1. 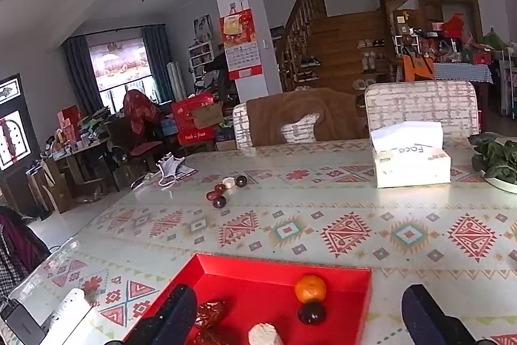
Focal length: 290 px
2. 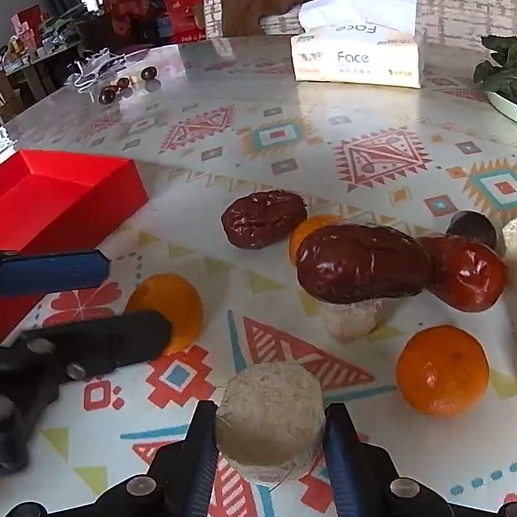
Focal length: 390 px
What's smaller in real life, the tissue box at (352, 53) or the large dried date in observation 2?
the large dried date
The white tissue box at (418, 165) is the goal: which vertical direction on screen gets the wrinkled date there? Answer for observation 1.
up
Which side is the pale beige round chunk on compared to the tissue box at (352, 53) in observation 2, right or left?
left
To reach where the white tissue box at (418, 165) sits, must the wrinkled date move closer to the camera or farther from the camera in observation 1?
farther
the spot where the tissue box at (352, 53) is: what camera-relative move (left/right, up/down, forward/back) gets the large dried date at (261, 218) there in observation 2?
9.1 cm right, 21.9 cm up, 13.7 cm forward
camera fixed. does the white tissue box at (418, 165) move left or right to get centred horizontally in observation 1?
left
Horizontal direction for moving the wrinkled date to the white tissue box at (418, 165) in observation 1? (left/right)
right
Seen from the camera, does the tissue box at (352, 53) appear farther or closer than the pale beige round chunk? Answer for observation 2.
farther
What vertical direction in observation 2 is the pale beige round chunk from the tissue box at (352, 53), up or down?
down
